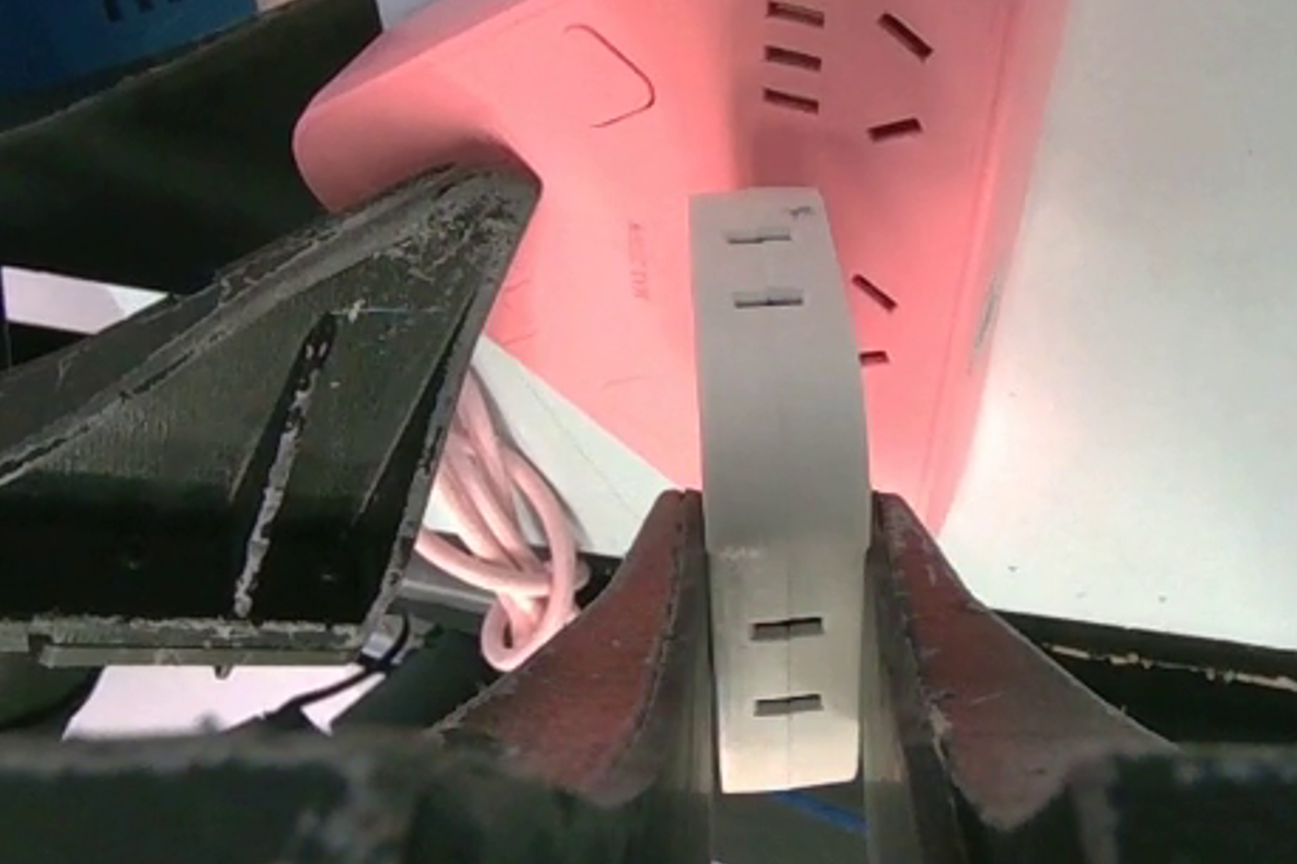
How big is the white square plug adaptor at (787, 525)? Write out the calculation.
Physical size ≈ 7.1 cm
Edge pixels: (772, 189), (800, 787)
Size in the image = sqrt((800 - 772)^2 + (787 - 189)^2) = 599 px
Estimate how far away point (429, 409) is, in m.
0.190
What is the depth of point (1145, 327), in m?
0.188
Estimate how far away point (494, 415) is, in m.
0.383
